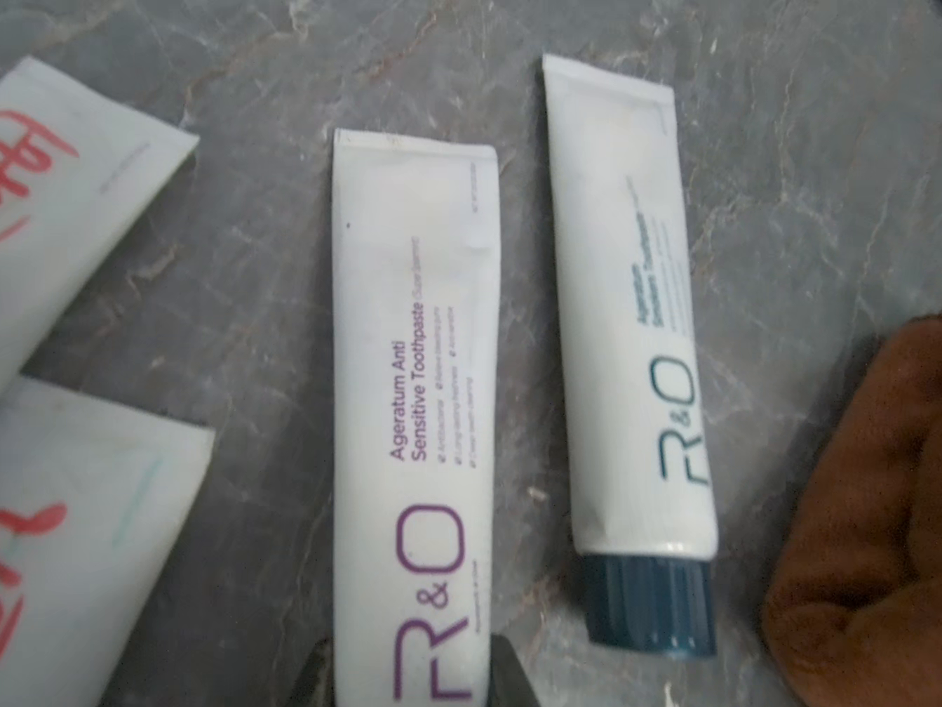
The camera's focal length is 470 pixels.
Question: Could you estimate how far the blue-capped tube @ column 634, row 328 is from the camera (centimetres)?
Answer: 11.7cm

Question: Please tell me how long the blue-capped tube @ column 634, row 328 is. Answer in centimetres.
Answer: 16.0cm

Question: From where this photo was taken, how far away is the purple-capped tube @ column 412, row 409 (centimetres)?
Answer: 10.9cm

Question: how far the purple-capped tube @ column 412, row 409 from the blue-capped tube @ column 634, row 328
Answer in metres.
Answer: 0.059m

